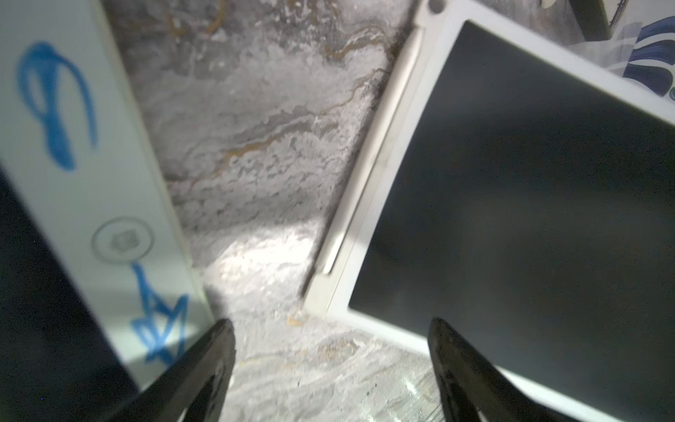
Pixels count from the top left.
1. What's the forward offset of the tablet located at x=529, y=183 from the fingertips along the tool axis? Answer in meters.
0.05 meters
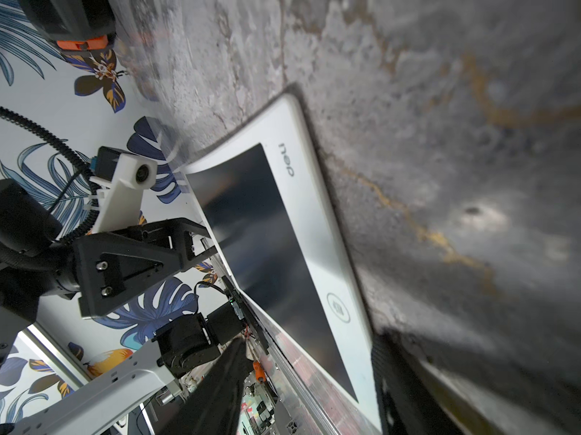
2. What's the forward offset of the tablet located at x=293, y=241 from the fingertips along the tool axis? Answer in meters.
0.03 meters
